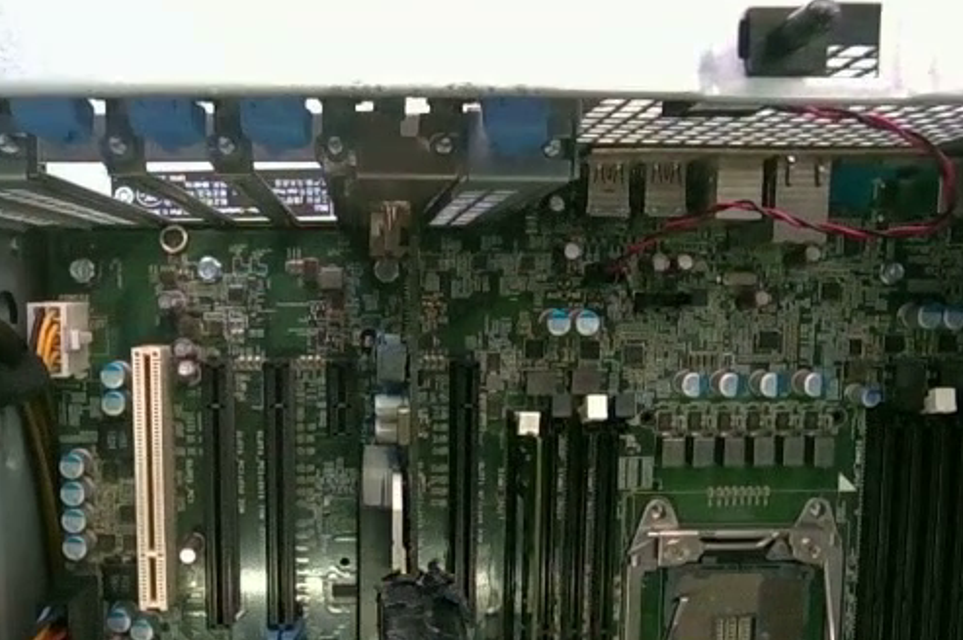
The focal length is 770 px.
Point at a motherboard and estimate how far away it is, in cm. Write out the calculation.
Pixel: (526, 412)
Endpoints: (63, 456), (869, 465)
Apparent size = √((869 - 63)² + (465 - 456)²) = 806 px
Physical size ≈ 27.3 cm
Distance = focal length · physical size / apparent size = 770 · 27.3 / 806 = 26.1 cm
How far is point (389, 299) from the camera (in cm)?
25.6
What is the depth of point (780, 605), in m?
0.265
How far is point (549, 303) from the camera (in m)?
0.256
